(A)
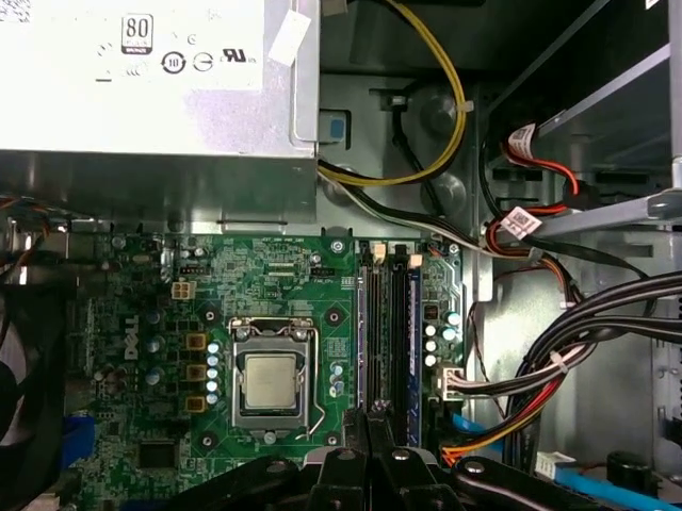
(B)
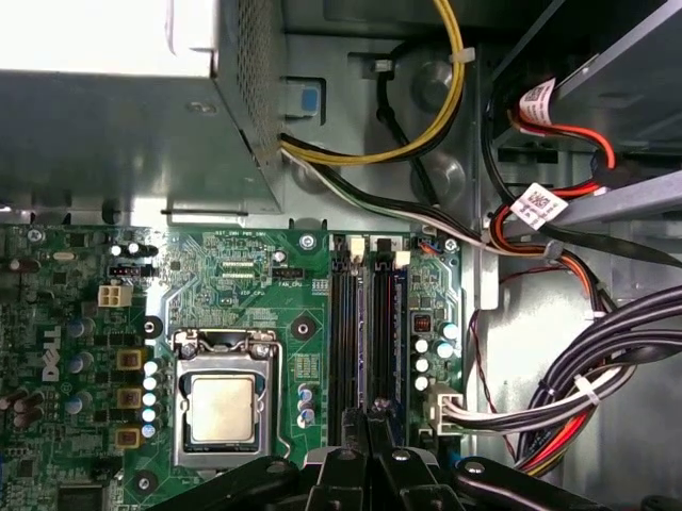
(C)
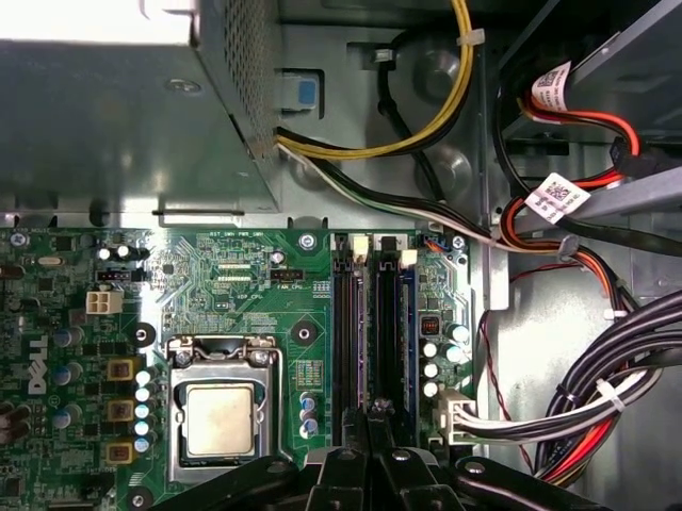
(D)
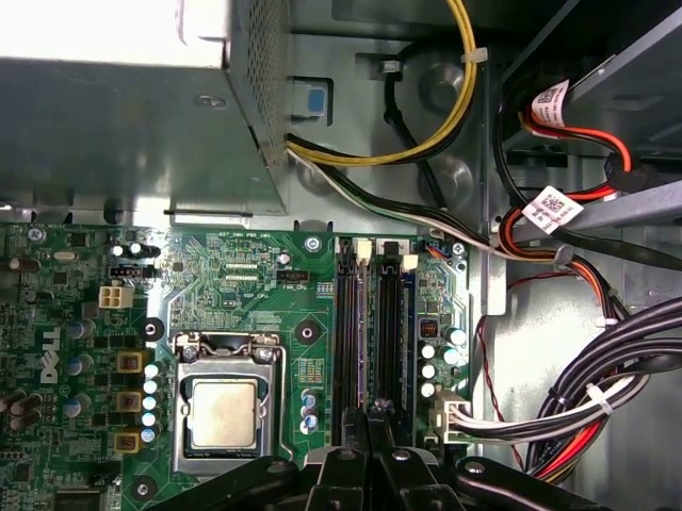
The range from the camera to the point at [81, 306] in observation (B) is 20 centimetres.
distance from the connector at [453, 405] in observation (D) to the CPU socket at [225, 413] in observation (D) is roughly 10 centimetres
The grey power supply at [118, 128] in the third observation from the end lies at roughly 10 centimetres from the camera.
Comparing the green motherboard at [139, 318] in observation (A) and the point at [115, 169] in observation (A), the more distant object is the green motherboard at [139, 318] in observation (A).
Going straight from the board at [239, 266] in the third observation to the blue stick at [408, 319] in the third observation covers 8 centimetres.
